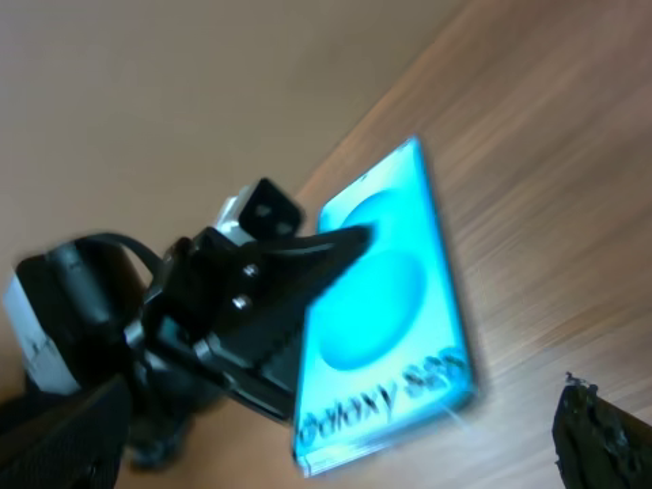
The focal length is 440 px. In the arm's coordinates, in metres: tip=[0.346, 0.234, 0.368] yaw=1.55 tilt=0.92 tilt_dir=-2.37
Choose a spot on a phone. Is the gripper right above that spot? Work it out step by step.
Phone: at (385, 371)
Where the gripper would land: (432, 386)
Gap right in the picture ≈ -0.021 m
Gap up in the picture ≈ 0.003 m
Picture right, in the arm's axes = (cos(yaw), sin(yaw)) = (cos(1.55), sin(1.55)) = (0.021, 1.000)
Picture up, in the arm's axes = (-sin(yaw), cos(yaw)) = (-1.000, 0.021)
Move = gap right × picture right + gap up × picture up = -0.021 × (0.021, 1.000) + 0.003 × (-1.000, 0.021) = (-0.003, -0.021) m
New position = tip + move = (0.346, 0.234) + (-0.003, -0.021) = (0.343, 0.213) m
Length of the move = √((-0.003)² + (-0.021)²) = 0.021 m
Lined up (within 0.02 m)? 0.021 ≥ 0.02, so no
